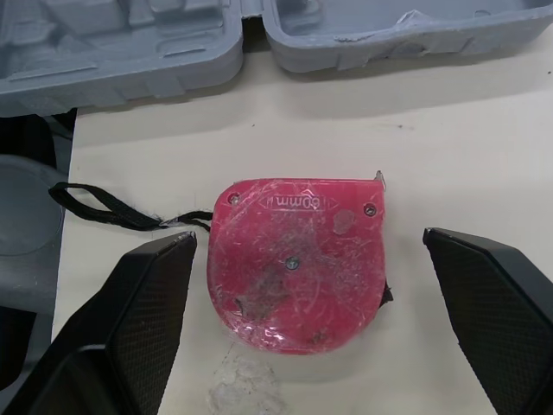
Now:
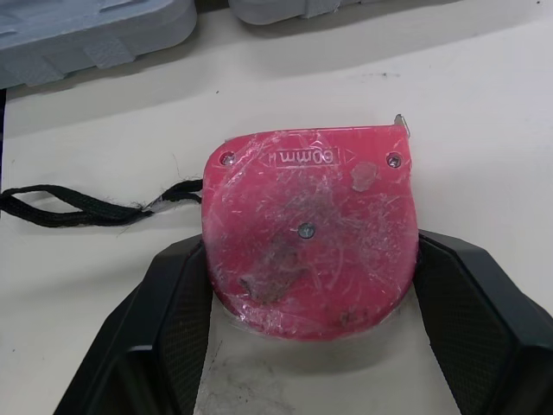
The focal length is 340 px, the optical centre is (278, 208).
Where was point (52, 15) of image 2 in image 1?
[121, 46]
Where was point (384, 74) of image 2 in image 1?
[400, 126]
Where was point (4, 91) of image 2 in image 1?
[76, 108]
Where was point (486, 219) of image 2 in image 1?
hidden
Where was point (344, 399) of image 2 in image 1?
[328, 402]
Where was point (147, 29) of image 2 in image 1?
[200, 72]
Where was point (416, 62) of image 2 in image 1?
[430, 118]
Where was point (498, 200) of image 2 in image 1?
hidden
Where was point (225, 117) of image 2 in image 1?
[257, 150]
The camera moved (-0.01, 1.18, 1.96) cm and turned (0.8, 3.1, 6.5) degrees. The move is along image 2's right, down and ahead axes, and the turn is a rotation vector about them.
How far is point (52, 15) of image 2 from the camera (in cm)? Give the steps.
In image 1: (121, 46)
Lens distortion: small
Without the rotation = (121, 46) rotated by (-0.8, -3.1, -6.5) degrees = (82, 67)
Disparity in y = 67 - 15 = 52 px
Pixels from centre = 67 - 208 = -141 px
Depth = (focal length * move down - pixels from centre * move ahead) / disparity = (340 * 1.18 - (-141) * 1.96) / 52 = (401.2 - (-276.36)) / 52 = 677.56 / 52 = 13.0 cm
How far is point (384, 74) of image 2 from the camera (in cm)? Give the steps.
In image 1: (400, 126)
Lens distortion: small
Without the rotation = (400, 126) rotated by (-0.8, -3.1, -6.5) degrees = (370, 120)
Disparity in y = 120 - 74 = 46 px
Pixels from centre = 120 - 208 = -88 px
Depth = (focal length * move down - pixels from centre * move ahead) / disparity = (340 * 1.18 - (-88) * 1.96) / 46 = (401.2 - (-172.48)) / 46 = 573.68 / 46 = 12.5 cm
